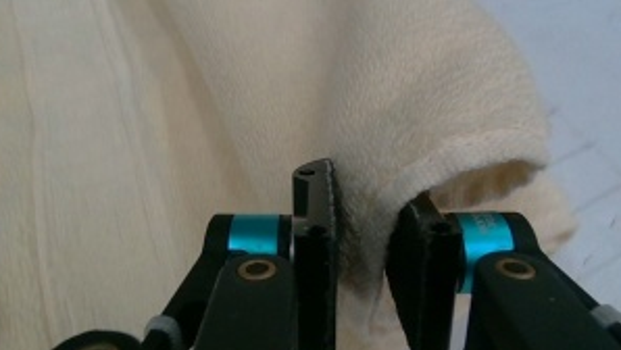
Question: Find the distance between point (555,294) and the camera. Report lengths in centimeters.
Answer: 6.3 centimeters

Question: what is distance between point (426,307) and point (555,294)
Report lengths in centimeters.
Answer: 2.3 centimeters

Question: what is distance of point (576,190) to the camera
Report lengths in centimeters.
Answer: 16.5 centimeters

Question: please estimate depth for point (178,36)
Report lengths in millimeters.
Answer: 219 millimeters

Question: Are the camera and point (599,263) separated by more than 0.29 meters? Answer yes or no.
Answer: no

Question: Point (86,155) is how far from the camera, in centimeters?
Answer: 18.4 centimeters

